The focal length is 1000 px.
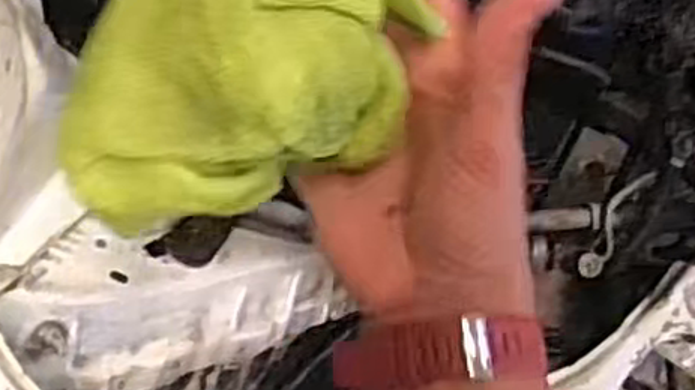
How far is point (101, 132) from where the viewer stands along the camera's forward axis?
0.34 metres

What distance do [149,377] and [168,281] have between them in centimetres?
6.1

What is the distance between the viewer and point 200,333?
2.072 ft

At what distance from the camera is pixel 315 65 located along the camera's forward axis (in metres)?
0.33

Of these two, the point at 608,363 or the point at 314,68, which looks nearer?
the point at 314,68

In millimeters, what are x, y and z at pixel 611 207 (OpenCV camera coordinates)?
(193, 9, 743)

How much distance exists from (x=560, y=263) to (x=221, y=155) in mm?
424

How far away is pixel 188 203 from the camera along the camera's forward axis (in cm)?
35.2

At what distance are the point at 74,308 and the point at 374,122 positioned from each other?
10.68 inches

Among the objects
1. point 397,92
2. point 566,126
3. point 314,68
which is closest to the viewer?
point 314,68

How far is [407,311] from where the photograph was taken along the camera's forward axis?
0.38 metres

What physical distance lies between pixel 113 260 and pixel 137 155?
26.6 centimetres

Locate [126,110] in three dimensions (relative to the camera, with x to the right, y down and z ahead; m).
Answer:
(-0.076, -0.029, 0.343)

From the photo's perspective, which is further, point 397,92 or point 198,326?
point 198,326

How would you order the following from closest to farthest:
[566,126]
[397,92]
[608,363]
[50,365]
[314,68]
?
[314,68] < [397,92] < [50,365] < [608,363] < [566,126]

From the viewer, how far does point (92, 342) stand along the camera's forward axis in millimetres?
578

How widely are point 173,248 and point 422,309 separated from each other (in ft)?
0.90

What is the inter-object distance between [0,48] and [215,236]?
188 mm

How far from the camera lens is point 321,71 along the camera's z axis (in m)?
0.33

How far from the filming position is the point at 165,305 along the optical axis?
0.60 m

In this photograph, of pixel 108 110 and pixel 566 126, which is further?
pixel 566 126

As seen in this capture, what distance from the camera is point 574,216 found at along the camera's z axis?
0.75m

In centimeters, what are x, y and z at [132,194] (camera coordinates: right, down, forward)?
(-7.5, 0.0, 34.7)
